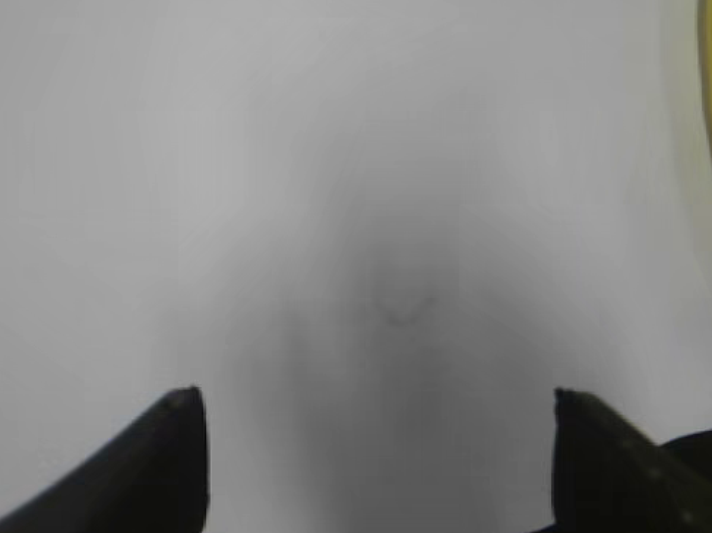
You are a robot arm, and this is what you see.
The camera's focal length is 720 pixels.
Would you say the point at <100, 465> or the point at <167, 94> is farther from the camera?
the point at <167, 94>

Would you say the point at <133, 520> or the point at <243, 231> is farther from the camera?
the point at <243, 231>

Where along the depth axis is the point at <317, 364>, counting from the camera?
approx. 9.5 inches

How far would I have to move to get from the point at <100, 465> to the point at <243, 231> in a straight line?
approx. 5.6 inches

